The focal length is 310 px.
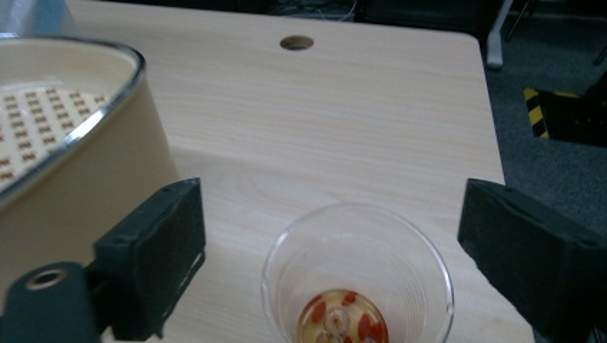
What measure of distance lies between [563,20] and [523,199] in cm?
261.1

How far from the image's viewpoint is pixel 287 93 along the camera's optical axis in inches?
14.42

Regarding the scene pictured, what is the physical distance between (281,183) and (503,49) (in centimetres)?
196.0

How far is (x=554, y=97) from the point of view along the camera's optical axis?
1386 millimetres

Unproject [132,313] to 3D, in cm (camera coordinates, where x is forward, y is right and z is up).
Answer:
(6.1, -3.4, -2.8)

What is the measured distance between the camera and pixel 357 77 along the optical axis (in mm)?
384

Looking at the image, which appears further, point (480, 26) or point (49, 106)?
point (480, 26)

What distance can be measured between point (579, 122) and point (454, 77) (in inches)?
51.62

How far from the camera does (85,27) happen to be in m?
0.507

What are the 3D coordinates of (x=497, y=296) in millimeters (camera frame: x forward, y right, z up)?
(204, 128, -83)

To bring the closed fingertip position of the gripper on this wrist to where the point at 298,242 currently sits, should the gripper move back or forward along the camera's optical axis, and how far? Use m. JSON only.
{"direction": "forward", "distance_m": 0.033}

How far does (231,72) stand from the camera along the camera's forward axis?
40.2cm

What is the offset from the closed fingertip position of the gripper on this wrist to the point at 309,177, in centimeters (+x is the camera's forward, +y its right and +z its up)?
(16.5, -0.3, 0.1)

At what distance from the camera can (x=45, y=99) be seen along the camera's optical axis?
0.187 metres

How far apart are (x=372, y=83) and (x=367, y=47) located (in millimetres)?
91

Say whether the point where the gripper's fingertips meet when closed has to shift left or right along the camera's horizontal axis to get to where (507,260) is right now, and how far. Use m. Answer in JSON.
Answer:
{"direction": "right", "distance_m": 0.041}

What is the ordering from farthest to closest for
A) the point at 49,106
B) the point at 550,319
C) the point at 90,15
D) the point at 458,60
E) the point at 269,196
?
the point at 90,15 > the point at 458,60 > the point at 269,196 > the point at 49,106 > the point at 550,319

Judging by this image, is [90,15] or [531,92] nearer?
[90,15]

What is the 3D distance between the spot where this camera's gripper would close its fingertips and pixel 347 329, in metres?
0.091

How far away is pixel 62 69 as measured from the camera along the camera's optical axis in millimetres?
193

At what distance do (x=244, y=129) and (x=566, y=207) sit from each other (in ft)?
3.815

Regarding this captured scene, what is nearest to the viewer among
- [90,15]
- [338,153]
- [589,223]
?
[338,153]

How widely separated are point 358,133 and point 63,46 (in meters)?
0.241

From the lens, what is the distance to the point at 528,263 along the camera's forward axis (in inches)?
2.69

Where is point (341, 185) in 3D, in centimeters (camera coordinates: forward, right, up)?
(27.1, 3.3, -1.2)

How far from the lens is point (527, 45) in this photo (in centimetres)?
174.3
